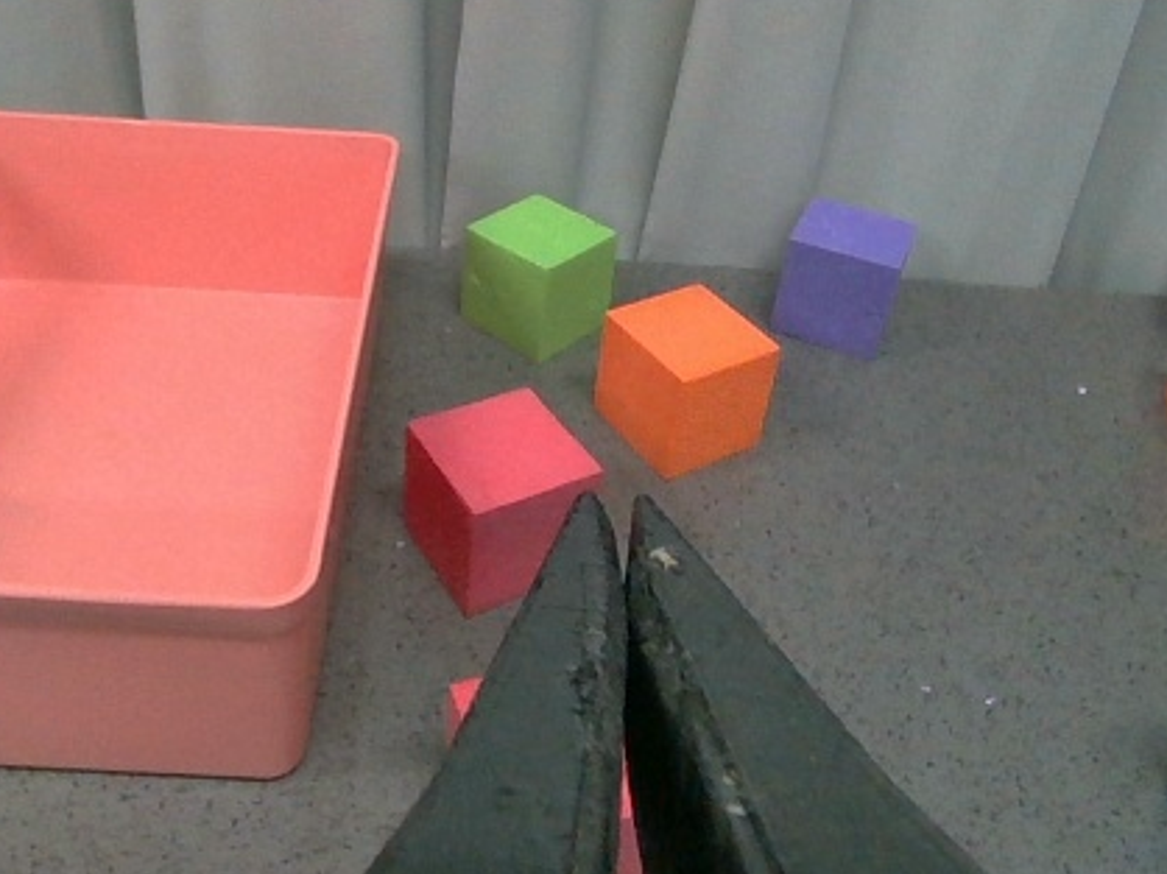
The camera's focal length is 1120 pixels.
the pink cube near (492,467) or the purple cube near (847,252) in front:
the pink cube
the purple cube near (847,252)_width:
2.4 inches
